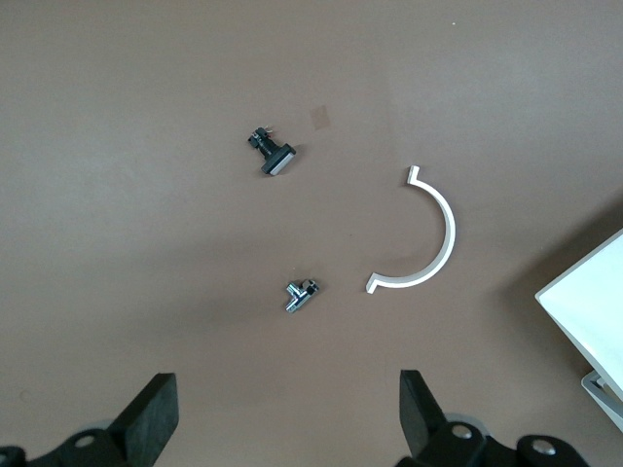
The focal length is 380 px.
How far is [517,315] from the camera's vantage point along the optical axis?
1.850 ft

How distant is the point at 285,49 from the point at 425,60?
7.50 inches

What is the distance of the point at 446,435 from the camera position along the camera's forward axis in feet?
0.341

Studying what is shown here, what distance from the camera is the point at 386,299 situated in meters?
0.571

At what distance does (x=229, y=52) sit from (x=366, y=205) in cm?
28.7

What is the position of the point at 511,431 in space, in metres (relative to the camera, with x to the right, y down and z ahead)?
(0.316, 0.311, 0.599)

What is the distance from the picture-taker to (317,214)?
55.3 centimetres

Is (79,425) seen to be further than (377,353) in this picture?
Yes

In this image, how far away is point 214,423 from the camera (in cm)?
62.9

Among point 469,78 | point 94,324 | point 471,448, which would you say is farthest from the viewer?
point 94,324

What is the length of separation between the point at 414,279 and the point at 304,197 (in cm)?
20.0

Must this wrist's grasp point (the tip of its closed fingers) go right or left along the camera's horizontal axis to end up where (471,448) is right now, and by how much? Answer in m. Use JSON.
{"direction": "right", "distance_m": 0.051}

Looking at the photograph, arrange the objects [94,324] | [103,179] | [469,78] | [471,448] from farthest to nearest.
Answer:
[94,324], [103,179], [469,78], [471,448]

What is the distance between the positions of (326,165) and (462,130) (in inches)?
7.65

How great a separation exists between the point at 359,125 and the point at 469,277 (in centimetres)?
27.4

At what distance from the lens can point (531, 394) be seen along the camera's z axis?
1.921 ft

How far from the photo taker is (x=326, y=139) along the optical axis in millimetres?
532

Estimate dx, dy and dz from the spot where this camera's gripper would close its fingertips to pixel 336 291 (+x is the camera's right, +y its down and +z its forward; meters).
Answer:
(0.043, 0.019, 0.409)

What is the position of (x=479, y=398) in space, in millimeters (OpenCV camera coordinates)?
(261, 254, 592)

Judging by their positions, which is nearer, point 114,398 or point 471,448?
point 471,448

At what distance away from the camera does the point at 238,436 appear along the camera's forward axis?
631 mm

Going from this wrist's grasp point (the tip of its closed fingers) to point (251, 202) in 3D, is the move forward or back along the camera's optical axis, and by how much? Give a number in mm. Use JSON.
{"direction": "forward", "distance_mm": 391}

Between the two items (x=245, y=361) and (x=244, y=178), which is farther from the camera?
(x=245, y=361)

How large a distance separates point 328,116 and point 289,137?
2.44 inches

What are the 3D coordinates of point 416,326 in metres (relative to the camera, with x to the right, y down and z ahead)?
(0.155, 0.136, 0.576)

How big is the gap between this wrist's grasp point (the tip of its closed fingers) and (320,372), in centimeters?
46.2

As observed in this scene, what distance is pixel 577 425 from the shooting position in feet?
1.936
